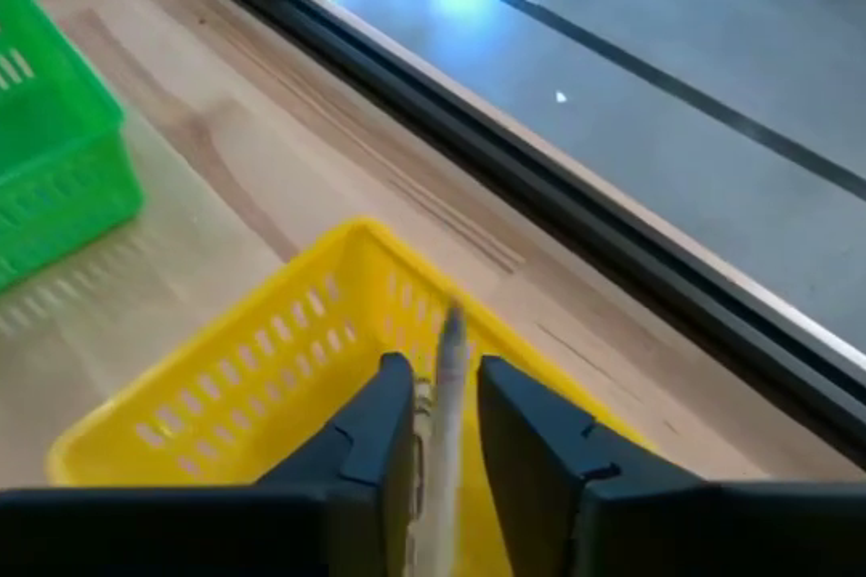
I need to move sideways to line up with the yellow bin at (x=283, y=377), and the move is 0.053 m to the left.
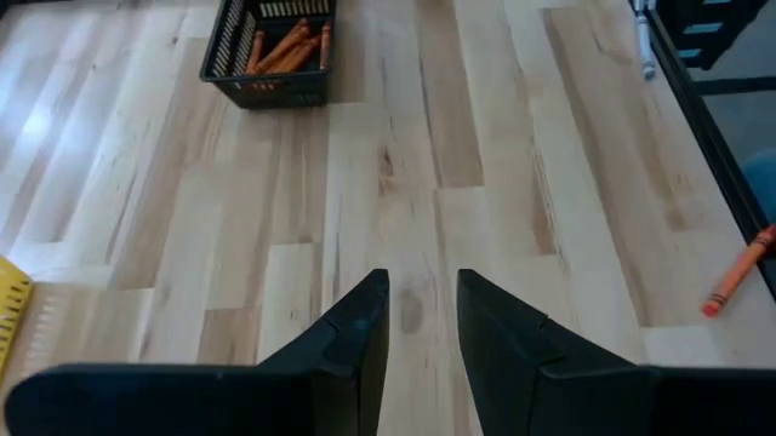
I need to move sideways to line up with the orange-red crayon at (x=740, y=271), and the move is 0.233 m to the right.
